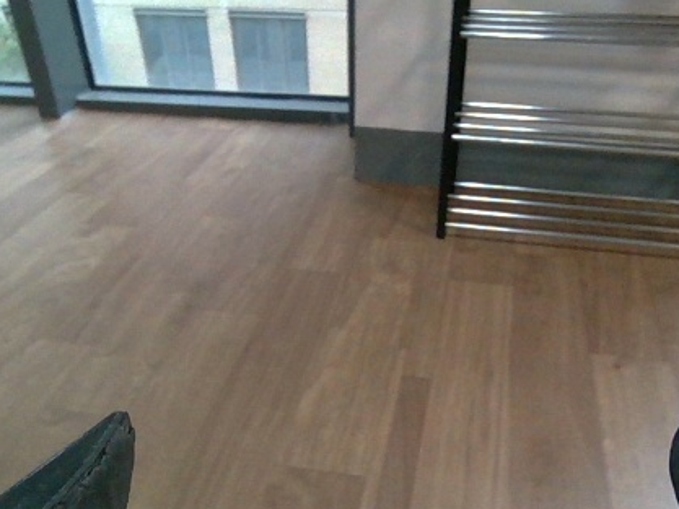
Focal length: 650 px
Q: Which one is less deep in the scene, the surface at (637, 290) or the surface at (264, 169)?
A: Should be the surface at (637, 290).
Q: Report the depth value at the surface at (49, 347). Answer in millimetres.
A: Roughly 935 mm.
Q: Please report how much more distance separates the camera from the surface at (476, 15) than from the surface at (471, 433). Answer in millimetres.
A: Around 443 mm deeper.
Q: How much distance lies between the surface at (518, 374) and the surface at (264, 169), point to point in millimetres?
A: Close to 858 mm.
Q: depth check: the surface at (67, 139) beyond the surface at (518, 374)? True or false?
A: True
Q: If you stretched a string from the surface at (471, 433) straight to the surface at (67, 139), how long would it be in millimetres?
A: Approximately 1411 mm.
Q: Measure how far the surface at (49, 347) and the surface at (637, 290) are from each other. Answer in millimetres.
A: I'd say 912 mm.
